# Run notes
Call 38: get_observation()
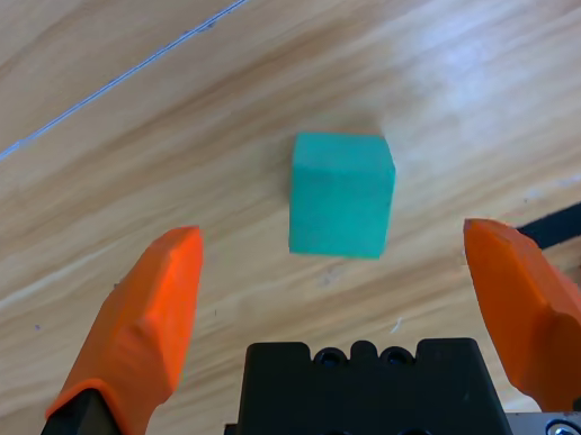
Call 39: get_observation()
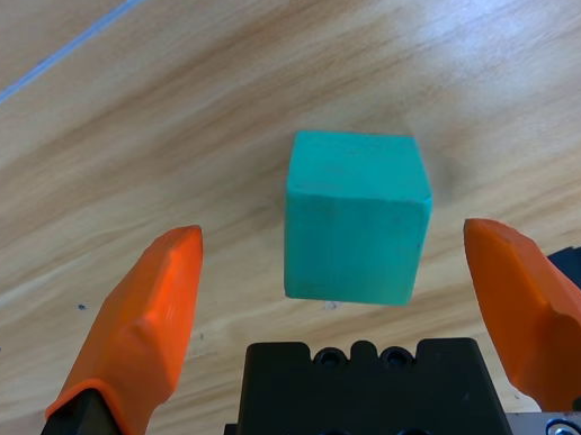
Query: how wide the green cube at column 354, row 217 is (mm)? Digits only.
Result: 39
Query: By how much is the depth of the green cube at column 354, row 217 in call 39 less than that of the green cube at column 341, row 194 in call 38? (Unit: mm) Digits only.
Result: 51
